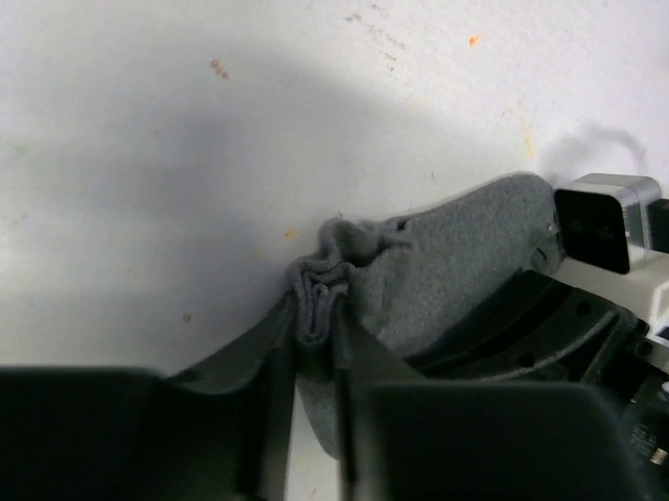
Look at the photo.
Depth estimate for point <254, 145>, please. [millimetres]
126 mm

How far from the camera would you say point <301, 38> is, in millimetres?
123 mm

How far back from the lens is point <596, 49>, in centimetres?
21.5 cm

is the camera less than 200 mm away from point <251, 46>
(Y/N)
Y

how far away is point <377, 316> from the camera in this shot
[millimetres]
170 mm

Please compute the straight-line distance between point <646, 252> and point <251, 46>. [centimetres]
18.9 cm

